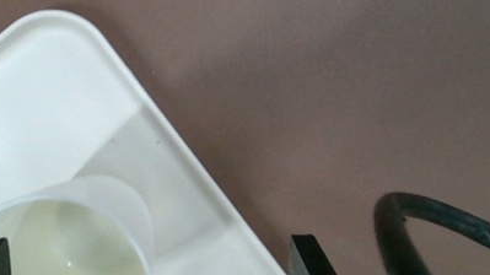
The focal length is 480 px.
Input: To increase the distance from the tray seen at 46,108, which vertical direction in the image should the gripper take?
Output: down
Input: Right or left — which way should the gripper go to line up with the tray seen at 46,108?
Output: left
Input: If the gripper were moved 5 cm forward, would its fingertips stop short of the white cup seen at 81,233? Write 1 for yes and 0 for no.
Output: 1
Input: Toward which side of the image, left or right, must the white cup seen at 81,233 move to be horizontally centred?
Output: right
